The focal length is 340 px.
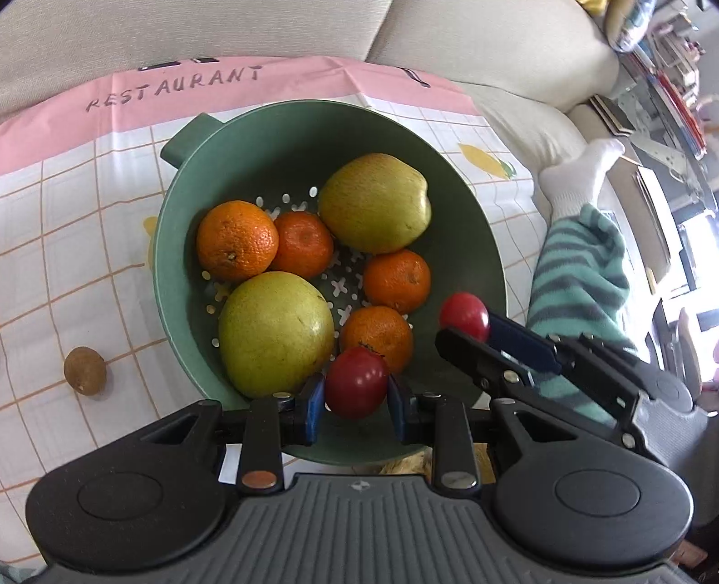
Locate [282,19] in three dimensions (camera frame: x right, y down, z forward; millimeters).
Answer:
(-84, -297, 272)

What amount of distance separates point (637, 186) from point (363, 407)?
1050 millimetres

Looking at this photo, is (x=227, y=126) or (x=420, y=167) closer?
(x=227, y=126)

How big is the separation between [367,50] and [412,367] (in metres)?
0.41

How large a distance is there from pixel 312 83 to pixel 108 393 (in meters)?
0.31

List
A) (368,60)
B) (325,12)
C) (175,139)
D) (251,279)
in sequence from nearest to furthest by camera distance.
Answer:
1. (175,139)
2. (251,279)
3. (325,12)
4. (368,60)

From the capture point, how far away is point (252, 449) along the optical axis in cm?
7.0

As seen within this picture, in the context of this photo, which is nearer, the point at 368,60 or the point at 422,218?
the point at 422,218

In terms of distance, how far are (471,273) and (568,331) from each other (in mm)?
147

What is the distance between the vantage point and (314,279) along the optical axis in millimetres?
231

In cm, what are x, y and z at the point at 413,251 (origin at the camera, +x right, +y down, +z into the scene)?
(3.9, -3.0, 24.1)

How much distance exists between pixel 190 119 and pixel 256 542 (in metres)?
0.28

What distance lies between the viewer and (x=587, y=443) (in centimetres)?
6.2

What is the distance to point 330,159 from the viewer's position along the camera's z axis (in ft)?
0.70

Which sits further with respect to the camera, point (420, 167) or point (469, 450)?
point (420, 167)

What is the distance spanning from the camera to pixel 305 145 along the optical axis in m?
0.20

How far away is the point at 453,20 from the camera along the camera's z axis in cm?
36.6

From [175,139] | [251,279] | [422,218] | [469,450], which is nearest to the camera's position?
[469,450]

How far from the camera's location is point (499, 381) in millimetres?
136

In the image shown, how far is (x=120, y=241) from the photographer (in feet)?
0.57

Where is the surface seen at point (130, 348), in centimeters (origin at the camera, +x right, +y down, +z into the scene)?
(-13.3, 3.2, 16.2)

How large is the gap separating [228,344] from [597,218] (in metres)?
0.42

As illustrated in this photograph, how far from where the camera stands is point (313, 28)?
11.87 inches
